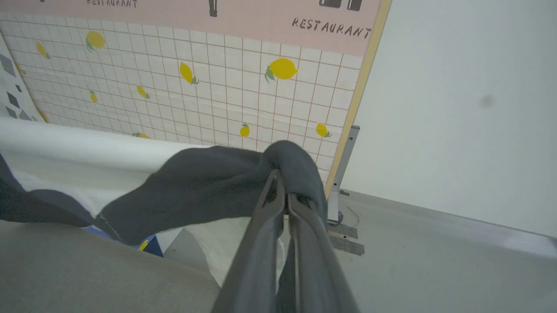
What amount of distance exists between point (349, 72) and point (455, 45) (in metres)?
0.336

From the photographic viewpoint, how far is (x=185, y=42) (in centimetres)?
57.6

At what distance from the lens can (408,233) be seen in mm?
855

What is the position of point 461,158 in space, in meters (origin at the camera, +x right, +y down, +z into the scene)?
(0.632, 0.011, 0.727)

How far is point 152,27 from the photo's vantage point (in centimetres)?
57.4

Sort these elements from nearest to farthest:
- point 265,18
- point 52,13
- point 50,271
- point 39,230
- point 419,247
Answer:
point 50,271 < point 39,230 < point 265,18 < point 52,13 < point 419,247

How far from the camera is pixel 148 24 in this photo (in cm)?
57.1

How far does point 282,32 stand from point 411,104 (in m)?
0.471

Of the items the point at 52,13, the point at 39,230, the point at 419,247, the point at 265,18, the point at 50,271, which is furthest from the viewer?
the point at 419,247

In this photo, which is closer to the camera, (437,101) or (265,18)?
(265,18)

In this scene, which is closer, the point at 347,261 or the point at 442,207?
the point at 347,261

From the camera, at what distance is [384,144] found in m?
0.773

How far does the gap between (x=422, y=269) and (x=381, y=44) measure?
0.761 m

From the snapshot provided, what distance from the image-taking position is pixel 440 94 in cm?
64.4

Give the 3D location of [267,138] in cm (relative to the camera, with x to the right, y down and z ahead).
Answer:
(-3.1, -5.1, 66.5)

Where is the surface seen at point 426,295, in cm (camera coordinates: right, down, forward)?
(47.4, 45.0, 66.4)

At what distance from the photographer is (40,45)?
2.295 ft

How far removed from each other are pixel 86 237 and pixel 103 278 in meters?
0.114

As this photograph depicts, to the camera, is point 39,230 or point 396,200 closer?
point 39,230

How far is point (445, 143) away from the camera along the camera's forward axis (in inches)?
28.18

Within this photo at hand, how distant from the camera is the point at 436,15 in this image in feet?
1.798

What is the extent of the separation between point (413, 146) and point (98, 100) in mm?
1149

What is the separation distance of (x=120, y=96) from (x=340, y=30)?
2.417 feet
